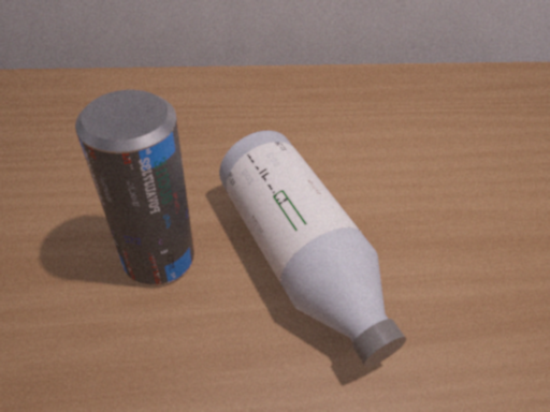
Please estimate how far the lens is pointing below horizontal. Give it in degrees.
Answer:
48
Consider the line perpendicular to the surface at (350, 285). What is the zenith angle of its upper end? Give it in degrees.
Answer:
31
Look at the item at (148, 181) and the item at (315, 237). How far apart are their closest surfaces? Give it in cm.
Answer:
3.8
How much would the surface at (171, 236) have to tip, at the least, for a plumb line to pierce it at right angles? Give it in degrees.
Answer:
90
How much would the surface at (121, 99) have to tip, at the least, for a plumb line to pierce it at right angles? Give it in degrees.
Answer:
0
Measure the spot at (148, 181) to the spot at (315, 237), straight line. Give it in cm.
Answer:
10.6
